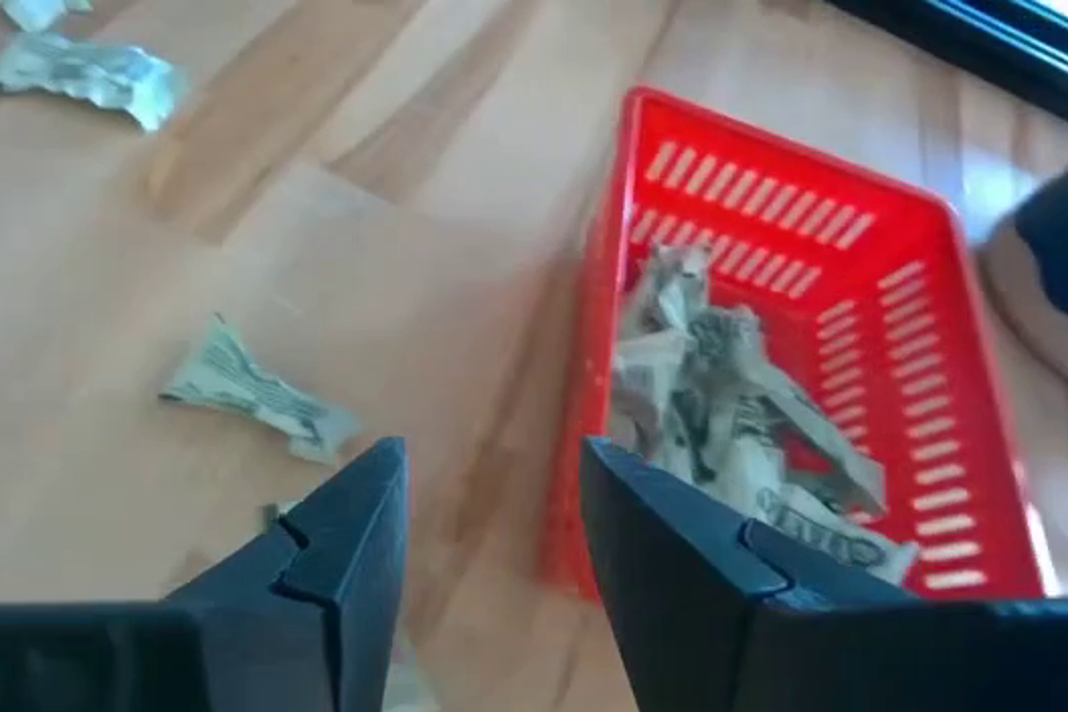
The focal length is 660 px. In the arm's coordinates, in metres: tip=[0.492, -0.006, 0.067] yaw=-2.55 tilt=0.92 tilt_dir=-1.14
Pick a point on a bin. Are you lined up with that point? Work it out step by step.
Bin: pixel (808, 304)
Going straight down, the gripper lands at: (427, 577)
Offset right in the image ~ 0.138 m
Offset up in the image ~ 0.101 m
Image right, in the arm's axes = (cos(yaw), sin(yaw)) = (cos(-2.55), sin(-2.55)) = (-0.830, -0.558)
Image up, in the arm's axes = (-sin(yaw), cos(yaw)) = (0.558, -0.830)
Move = offset right * image right + offset up * image up = 0.138 * (-0.830, -0.558) + 0.101 * (0.558, -0.830) = (-0.058, -0.161) m
Goal = tip + move = (0.492, -0.006) + (-0.058, -0.161) = (0.434, -0.167) m
Length of the move = sqrt((-0.058)**2 + (-0.161)**2) = 0.171 m
Lined up (within 0.02 m)? 0.171 >= 0.02, so no
